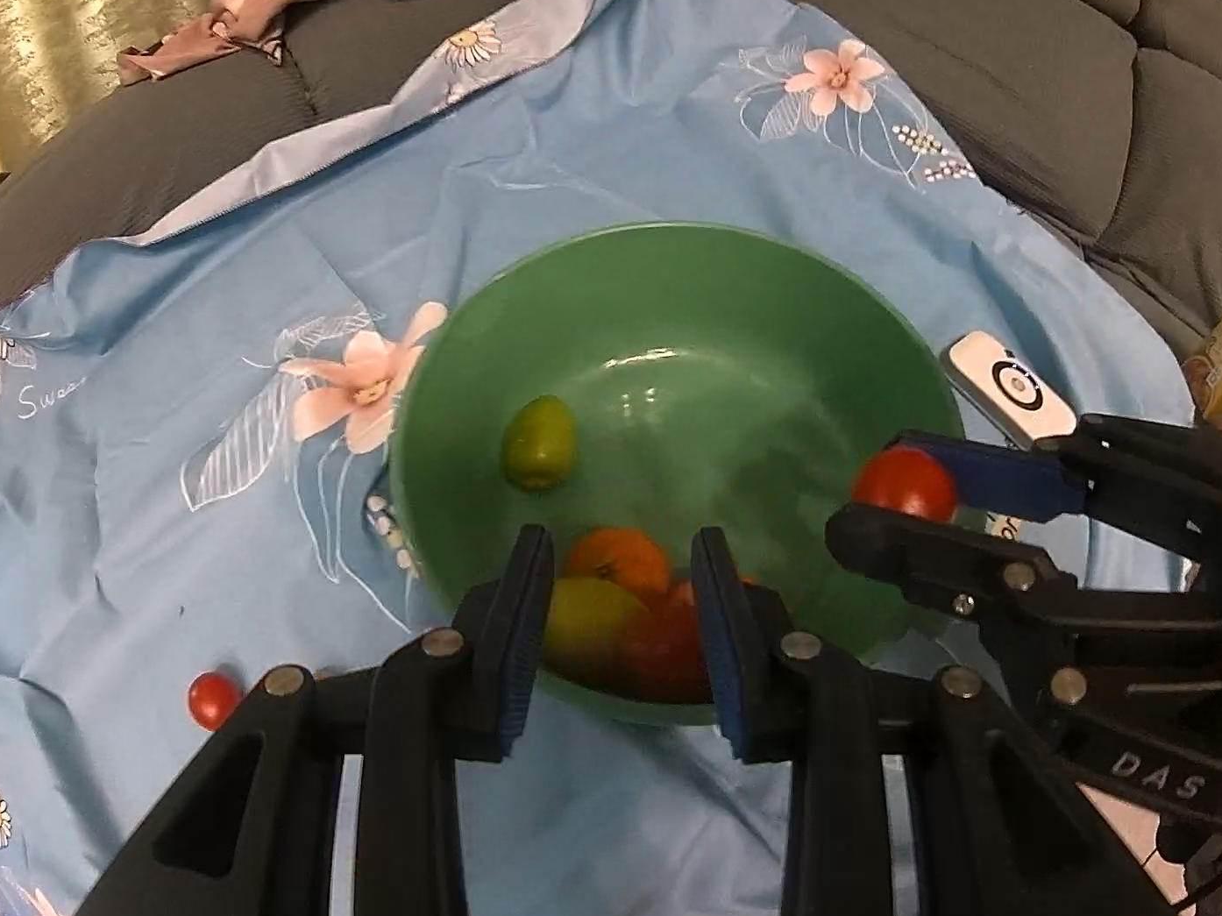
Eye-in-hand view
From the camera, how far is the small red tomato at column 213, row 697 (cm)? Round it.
Close to 16 cm.
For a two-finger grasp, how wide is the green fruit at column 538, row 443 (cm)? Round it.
Approximately 3 cm.
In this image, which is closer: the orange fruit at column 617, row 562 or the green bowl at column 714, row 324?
Going with the orange fruit.
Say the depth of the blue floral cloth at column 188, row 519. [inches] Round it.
The camera is 8 in from the blue floral cloth at column 188, row 519.
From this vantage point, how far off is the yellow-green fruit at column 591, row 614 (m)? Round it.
That's 0.15 m.
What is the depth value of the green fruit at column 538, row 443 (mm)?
Roughly 228 mm.
